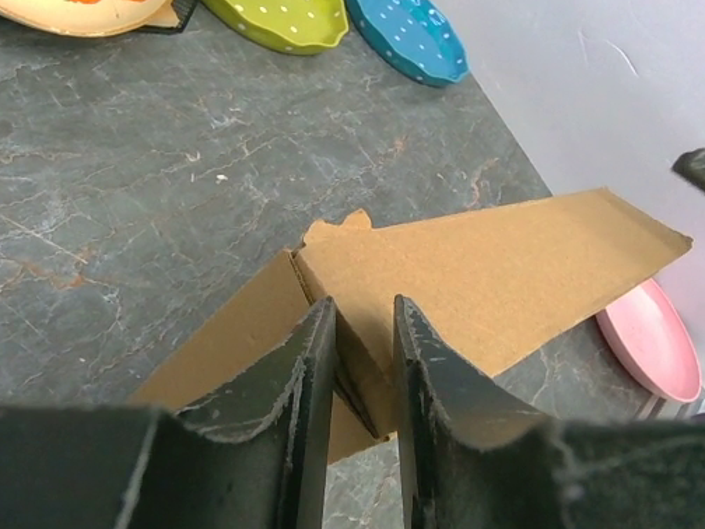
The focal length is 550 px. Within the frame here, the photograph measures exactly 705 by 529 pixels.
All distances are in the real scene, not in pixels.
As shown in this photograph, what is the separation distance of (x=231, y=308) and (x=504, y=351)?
0.292ft

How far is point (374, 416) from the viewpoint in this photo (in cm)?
14.2

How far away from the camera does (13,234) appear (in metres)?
0.29

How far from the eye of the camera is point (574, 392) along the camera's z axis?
1.763 ft

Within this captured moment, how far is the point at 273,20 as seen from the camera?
523mm

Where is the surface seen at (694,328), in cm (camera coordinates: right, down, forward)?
(45.0, 8.4, 70.5)

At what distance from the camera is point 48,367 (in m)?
0.27

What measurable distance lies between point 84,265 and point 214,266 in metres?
0.08

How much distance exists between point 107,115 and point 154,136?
0.03 m

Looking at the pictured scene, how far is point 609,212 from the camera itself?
0.30 m

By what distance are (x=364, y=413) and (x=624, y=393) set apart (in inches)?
21.55

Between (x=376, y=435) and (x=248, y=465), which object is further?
(x=376, y=435)

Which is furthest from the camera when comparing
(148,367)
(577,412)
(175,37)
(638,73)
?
(638,73)

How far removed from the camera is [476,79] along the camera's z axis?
2.662 ft

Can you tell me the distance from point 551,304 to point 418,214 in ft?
1.08

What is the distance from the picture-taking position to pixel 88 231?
0.32m

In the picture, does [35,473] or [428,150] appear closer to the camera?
[35,473]

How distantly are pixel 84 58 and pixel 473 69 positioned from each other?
0.59 metres

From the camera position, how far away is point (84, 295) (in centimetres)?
30.1

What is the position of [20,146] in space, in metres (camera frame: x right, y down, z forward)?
(-0.193, -0.069, 0.320)

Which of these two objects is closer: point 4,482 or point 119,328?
point 4,482

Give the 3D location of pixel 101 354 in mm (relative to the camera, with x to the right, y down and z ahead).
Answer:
(-132, 47, 292)

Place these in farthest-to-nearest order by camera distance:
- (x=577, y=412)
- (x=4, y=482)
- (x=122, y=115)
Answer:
(x=577, y=412) → (x=122, y=115) → (x=4, y=482)
